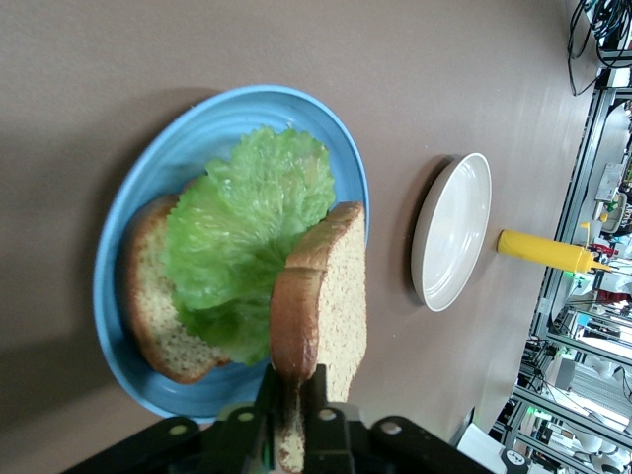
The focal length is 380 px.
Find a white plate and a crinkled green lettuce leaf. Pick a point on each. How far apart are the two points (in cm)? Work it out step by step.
White plate: at (450, 227), depth ≈ 50.1 cm
Crinkled green lettuce leaf: at (242, 216), depth ≈ 17.8 cm
Gap in the image plane ≈ 20.8 cm
Depth gap = 50.1 - 17.8 = 32.3 cm
Distance = sqrt(gap in the image plane^2 + depth gap^2) = sqrt(20.8^2 + 32.3^2) = 38.4 cm
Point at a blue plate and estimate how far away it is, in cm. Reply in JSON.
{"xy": [204, 133], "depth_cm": 19.6}
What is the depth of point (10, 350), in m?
0.161
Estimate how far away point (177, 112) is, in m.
0.190
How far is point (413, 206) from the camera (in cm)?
41.6
